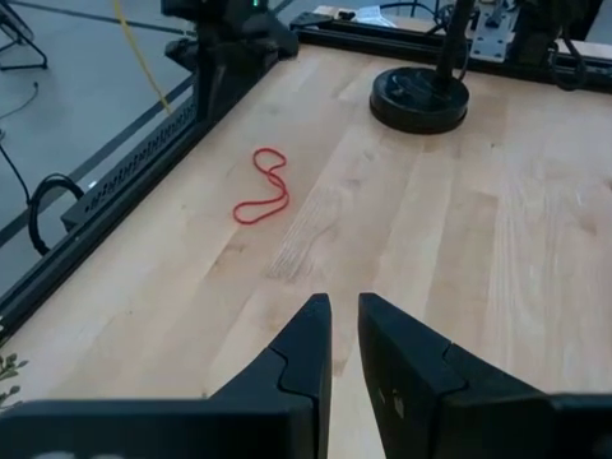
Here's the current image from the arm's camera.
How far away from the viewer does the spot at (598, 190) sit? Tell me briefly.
Looking through the camera, the spot at (598, 190) is about 44.4 centimetres away.
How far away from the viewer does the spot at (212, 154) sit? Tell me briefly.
Looking through the camera, the spot at (212, 154) is about 48.2 centimetres away.
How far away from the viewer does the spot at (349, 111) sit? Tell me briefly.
Looking through the camera, the spot at (349, 111) is about 55.0 centimetres away.
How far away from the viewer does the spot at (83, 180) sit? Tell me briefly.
Looking through the camera, the spot at (83, 180) is about 173.9 centimetres away.
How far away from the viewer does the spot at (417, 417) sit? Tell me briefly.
Looking through the camera, the spot at (417, 417) is about 6.5 centimetres away.
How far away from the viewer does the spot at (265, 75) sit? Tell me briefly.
Looking through the camera, the spot at (265, 75) is about 61.7 centimetres away.
